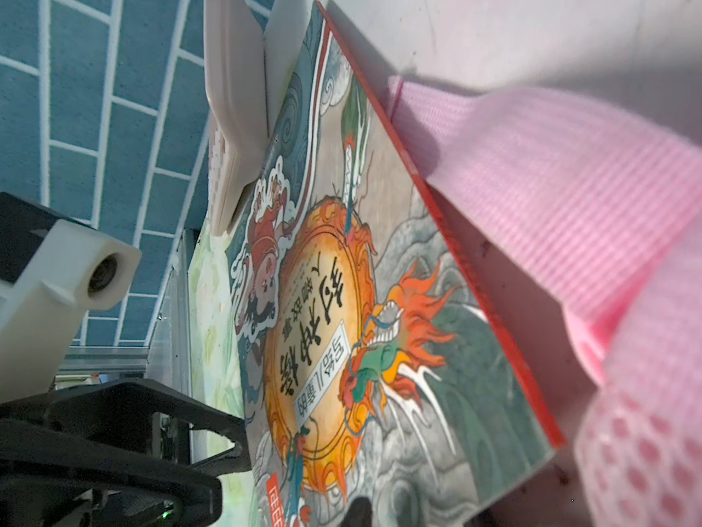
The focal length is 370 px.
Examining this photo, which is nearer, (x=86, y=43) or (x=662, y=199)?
(x=662, y=199)

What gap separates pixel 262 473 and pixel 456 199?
16.4cm

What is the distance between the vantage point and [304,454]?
5.84 inches

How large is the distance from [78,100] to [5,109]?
5.6 centimetres

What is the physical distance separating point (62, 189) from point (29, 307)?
1.139 ft

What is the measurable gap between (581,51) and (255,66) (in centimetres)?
24.3

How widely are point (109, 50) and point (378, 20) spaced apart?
1.001 ft

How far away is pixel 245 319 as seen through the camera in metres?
0.24

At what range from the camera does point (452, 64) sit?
4.70 inches

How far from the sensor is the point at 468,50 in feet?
0.37

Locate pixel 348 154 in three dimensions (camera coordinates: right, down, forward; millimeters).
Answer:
(1, -38, 148)

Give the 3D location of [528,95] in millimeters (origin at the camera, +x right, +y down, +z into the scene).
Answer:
(38, -33, 77)

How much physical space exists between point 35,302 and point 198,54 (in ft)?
0.95

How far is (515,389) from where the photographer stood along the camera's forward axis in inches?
2.69

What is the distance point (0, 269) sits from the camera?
18.6 cm

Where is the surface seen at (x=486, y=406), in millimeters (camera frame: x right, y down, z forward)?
(30, 29, 74)

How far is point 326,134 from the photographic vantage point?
6.72 inches

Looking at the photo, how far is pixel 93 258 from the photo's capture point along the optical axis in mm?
174

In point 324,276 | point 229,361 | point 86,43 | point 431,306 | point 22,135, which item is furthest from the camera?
point 22,135

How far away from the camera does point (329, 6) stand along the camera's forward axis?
0.21 meters

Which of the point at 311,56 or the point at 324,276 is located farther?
the point at 311,56

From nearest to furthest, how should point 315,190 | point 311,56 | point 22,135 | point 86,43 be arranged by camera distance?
1. point 315,190
2. point 311,56
3. point 86,43
4. point 22,135

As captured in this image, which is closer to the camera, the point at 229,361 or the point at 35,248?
the point at 35,248
